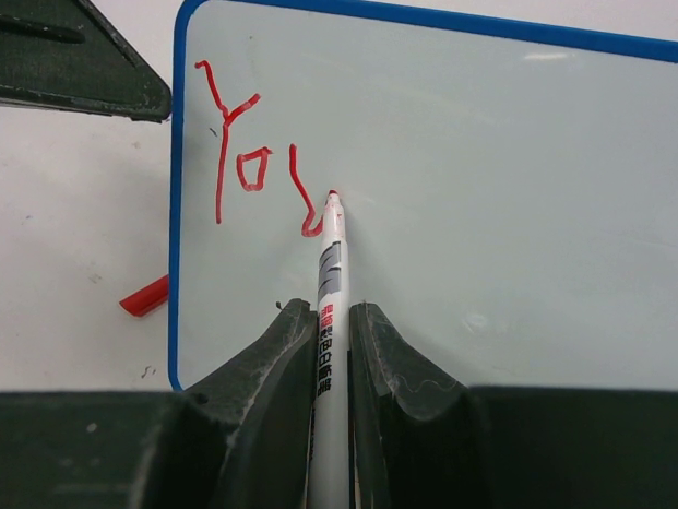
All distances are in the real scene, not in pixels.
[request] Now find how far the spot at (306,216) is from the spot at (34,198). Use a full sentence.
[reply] The vector from the spot at (34,198) to the spot at (306,216) has a length of 286 millimetres.
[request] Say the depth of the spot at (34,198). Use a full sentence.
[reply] From the lens, the spot at (34,198) is about 371 millimetres away.
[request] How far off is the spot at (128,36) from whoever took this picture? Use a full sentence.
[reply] Along the camera's viewing axis, the spot at (128,36) is 456 millimetres out.
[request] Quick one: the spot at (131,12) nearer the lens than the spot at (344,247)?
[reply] no
